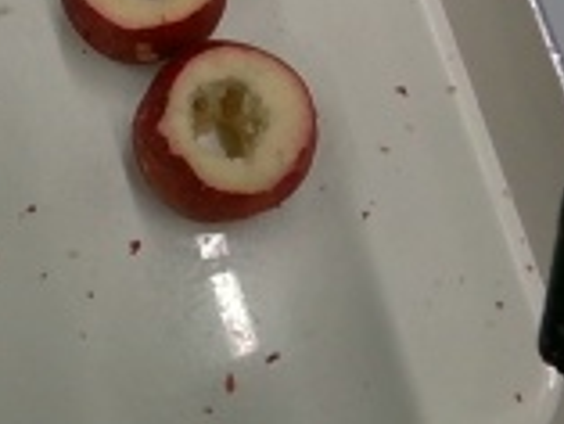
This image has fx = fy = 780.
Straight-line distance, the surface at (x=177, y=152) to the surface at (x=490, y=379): 0.07 m.
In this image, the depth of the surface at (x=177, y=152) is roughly 0.12 m.
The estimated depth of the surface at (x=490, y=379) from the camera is 0.15 m.
